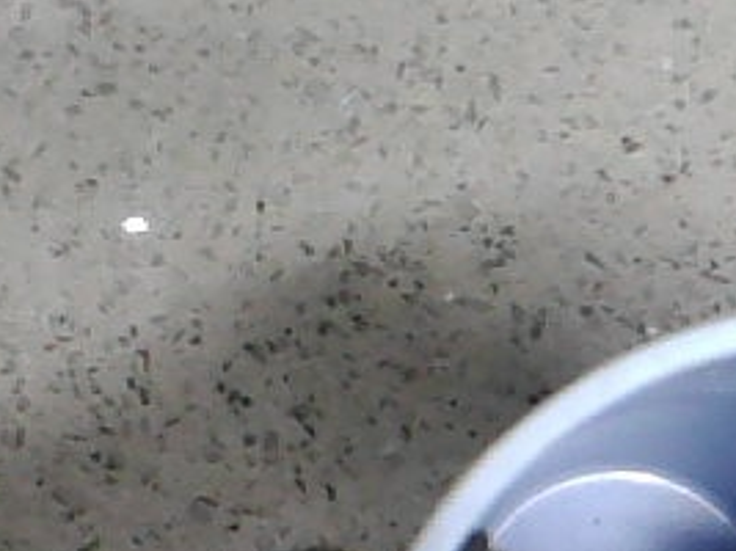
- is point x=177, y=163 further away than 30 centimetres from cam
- No
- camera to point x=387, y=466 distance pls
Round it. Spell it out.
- Twenty-one centimetres
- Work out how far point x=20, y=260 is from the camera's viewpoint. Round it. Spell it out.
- Twenty-one centimetres
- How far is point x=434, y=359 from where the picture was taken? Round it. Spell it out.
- Twenty-two centimetres
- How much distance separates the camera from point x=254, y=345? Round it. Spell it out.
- Twenty-one centimetres
